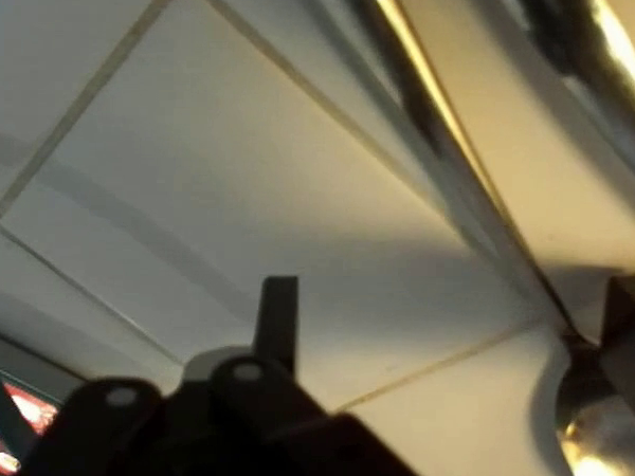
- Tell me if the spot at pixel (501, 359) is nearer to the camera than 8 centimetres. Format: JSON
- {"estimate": false}
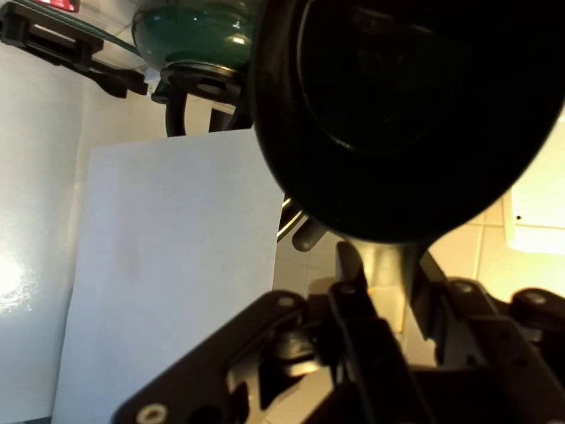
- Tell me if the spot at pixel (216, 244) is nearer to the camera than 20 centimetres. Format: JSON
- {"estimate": false}
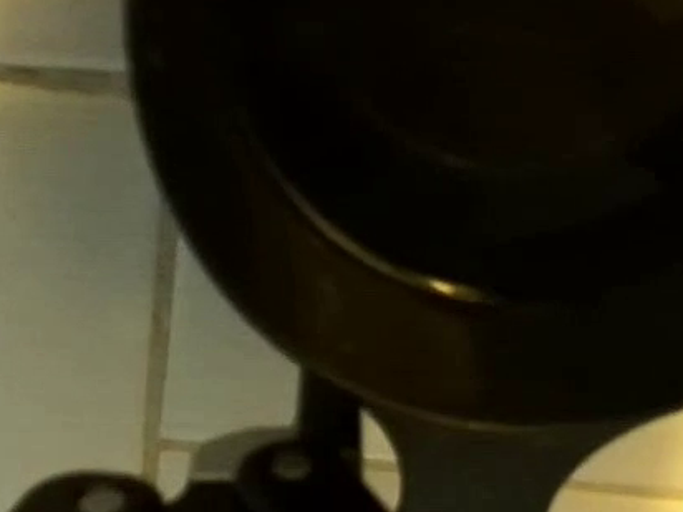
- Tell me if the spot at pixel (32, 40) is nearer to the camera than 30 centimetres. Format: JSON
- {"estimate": true}
